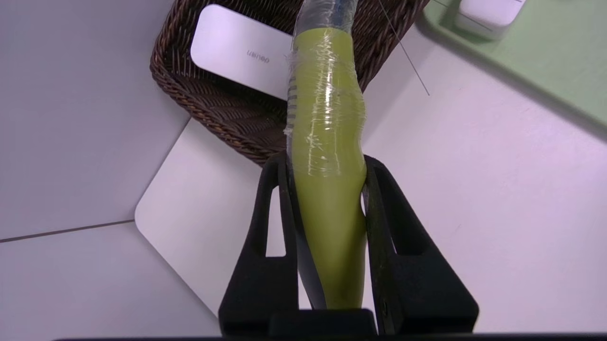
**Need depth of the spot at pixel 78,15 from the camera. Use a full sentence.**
The spot at pixel 78,15 has a depth from the camera of 245 mm.

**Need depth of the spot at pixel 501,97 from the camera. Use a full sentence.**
The spot at pixel 501,97 has a depth from the camera of 296 mm.

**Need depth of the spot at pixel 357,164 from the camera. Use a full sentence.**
The spot at pixel 357,164 has a depth from the camera of 105 mm.

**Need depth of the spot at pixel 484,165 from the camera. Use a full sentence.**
The spot at pixel 484,165 has a depth from the camera of 300 mm.

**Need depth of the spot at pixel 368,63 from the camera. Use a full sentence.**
The spot at pixel 368,63 has a depth from the camera of 243 mm.

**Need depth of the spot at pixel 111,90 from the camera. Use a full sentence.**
The spot at pixel 111,90 has a depth from the camera of 310 mm.

